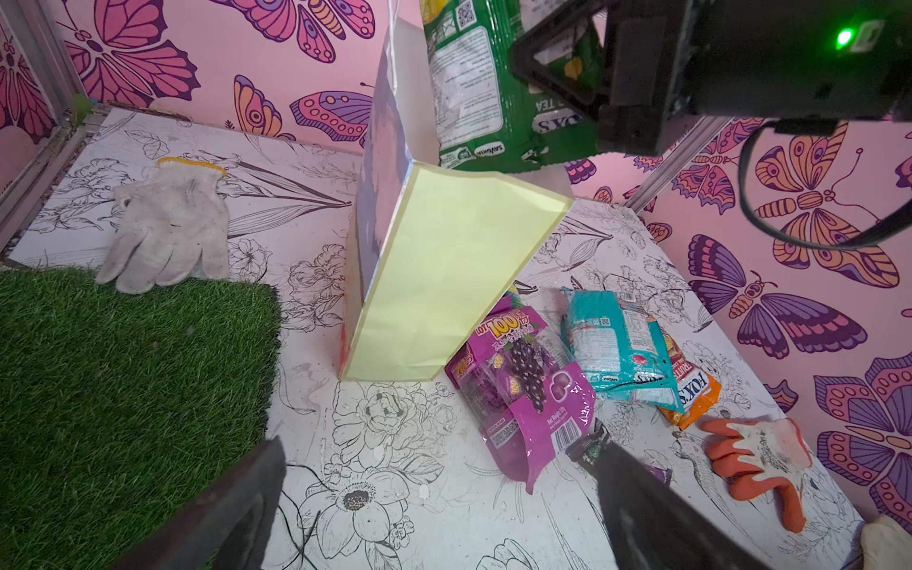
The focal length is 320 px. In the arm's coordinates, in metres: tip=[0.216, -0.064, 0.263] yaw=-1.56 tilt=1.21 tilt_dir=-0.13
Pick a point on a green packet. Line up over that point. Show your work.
Green packet: at (483, 84)
Where the gripper would land: (336, 540)
Offset right in the image ≈ 0.023 m
Offset up in the image ≈ 0.201 m
Image right, in the arm's axes = (cos(yaw), sin(yaw)) = (cos(-1.56), sin(-1.56)) = (0.011, -1.000)
Image up, in the arm's axes = (-sin(yaw), cos(yaw)) = (1.000, 0.011)
Move = offset right × image right + offset up × image up = 0.023 × (0.011, -1.000) + 0.201 × (1.000, 0.011) = (0.201, -0.021) m
Goal = tip + move = (0.216, -0.064) + (0.201, -0.021) = (0.417, -0.085) m
Distance to move = √(0.201² + (-0.021)²) = 0.202 m
Already lined up (within 0.02 m)? 0.202 ≥ 0.02, so no
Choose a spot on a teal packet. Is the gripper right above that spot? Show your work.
Teal packet: at (616, 340)
Where the gripper would land: (336, 540)
Offset right in the image ≈ 0.342 m
Offset up in the image ≈ 0.210 m
Image right, in the arm's axes = (cos(yaw), sin(yaw)) = (cos(-1.56), sin(-1.56)) = (0.011, -1.000)
Image up, in the arm's axes = (-sin(yaw), cos(yaw)) = (1.000, 0.011)
Move = offset right × image right + offset up × image up = 0.342 × (0.011, -1.000) + 0.210 × (1.000, 0.011) = (0.214, -0.340) m
Goal = tip + move = (0.216, -0.064) + (0.214, -0.340) = (0.430, -0.404) m
Distance to move = √(0.214² + (-0.340)²) = 0.402 m
Lined up (within 0.02 m)? 0.402 ≥ 0.02, so no
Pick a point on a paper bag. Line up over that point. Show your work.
Paper bag: at (445, 276)
Where the gripper would land: (336, 540)
Offset right in the image ≈ 0.031 m
Offset up in the image ≈ 0.131 m
Image right, in the arm's axes = (cos(yaw), sin(yaw)) = (cos(-1.56), sin(-1.56)) = (0.011, -1.000)
Image up, in the arm's axes = (-sin(yaw), cos(yaw)) = (1.000, 0.011)
Move = offset right × image right + offset up × image up = 0.031 × (0.011, -1.000) + 0.131 × (1.000, 0.011) = (0.131, -0.030) m
Goal = tip + move = (0.216, -0.064) + (0.131, -0.030) = (0.347, -0.094) m
Distance to move = √(0.131² + (-0.030)²) = 0.134 m
Already lined up (within 0.02 m)? 0.134 ≥ 0.02, so no
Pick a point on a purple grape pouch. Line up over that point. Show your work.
Purple grape pouch: at (523, 390)
Where the gripper would land: (336, 540)
Offset right in the image ≈ 0.169 m
Offset up in the image ≈ 0.119 m
Image right, in the arm's axes = (cos(yaw), sin(yaw)) = (cos(-1.56), sin(-1.56)) = (0.011, -1.000)
Image up, in the arm's axes = (-sin(yaw), cos(yaw)) = (1.000, 0.011)
Move = offset right × image right + offset up × image up = 0.169 × (0.011, -1.000) + 0.119 × (1.000, 0.011) = (0.121, -0.168) m
Goal = tip + move = (0.216, -0.064) + (0.121, -0.168) = (0.337, -0.232) m
Distance to move = √(0.121² + (-0.168)²) = 0.207 m
Already lined up (within 0.02 m)? 0.207 ≥ 0.02, so no
